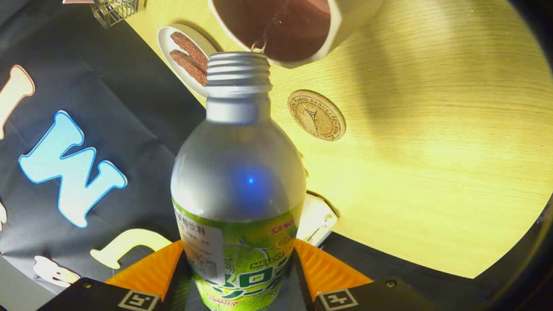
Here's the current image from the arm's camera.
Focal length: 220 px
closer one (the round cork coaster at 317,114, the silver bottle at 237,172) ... the silver bottle
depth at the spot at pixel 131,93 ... 22.1 inches
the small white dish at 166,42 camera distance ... 14.6 inches
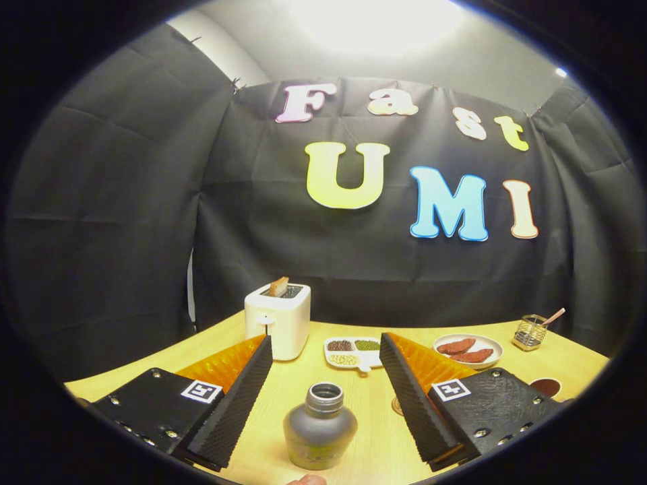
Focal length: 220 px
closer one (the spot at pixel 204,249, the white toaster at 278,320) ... the white toaster at 278,320
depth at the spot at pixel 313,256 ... 29.3 inches
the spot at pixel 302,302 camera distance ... 17.0 inches
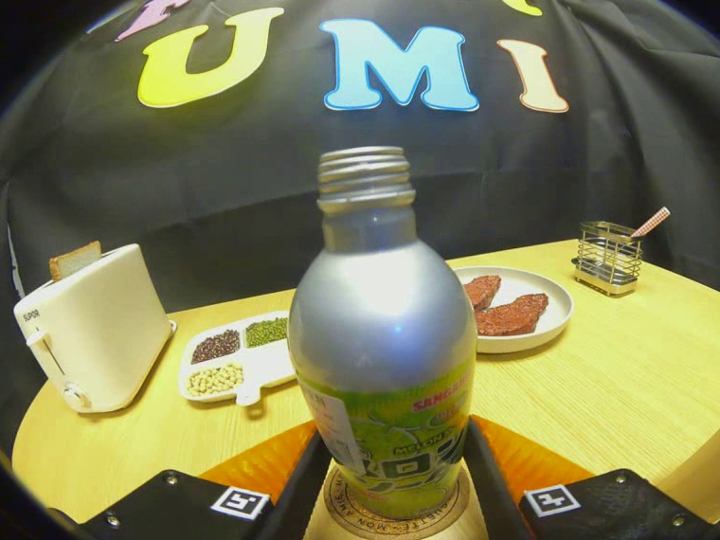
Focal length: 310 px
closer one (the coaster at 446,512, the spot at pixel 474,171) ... the coaster at 446,512
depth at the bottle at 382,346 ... 2.9 inches
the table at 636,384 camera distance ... 6.8 inches
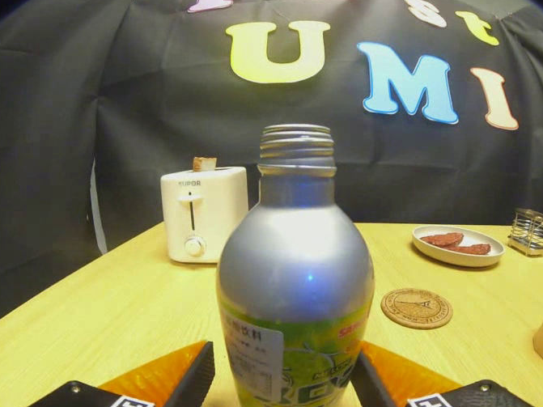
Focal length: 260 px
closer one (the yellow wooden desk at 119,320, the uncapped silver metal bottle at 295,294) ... the uncapped silver metal bottle
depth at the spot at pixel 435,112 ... 26.8 inches
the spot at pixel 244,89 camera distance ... 26.9 inches
